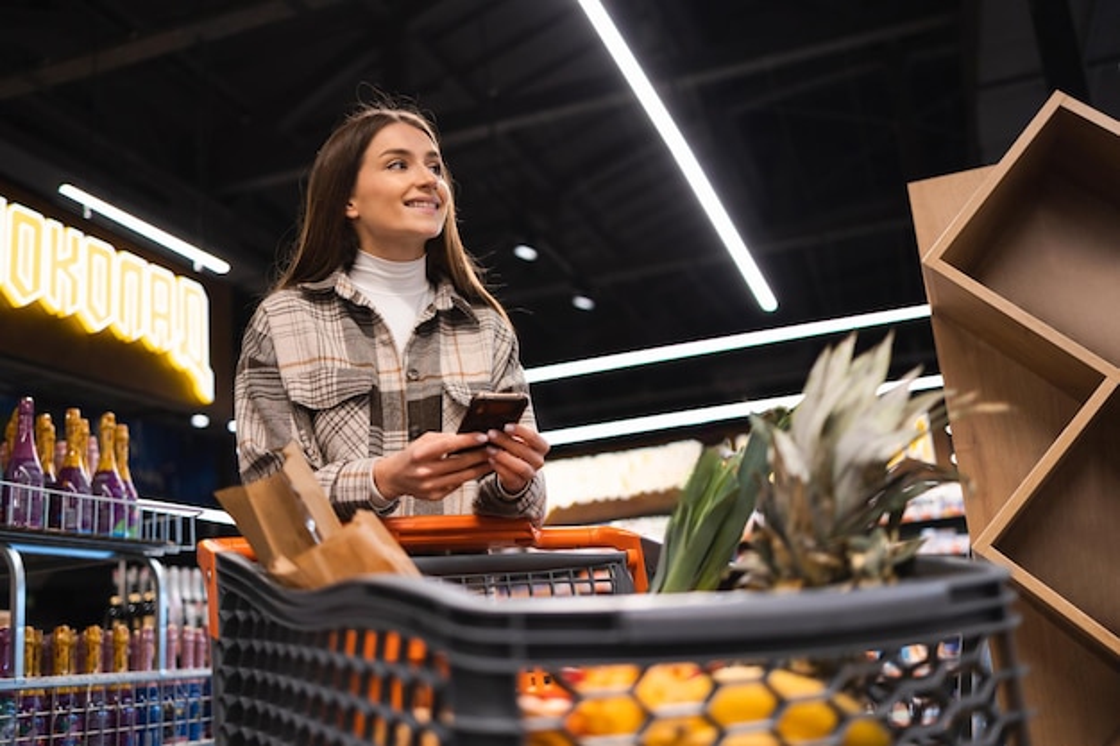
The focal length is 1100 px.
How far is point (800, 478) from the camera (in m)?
0.851
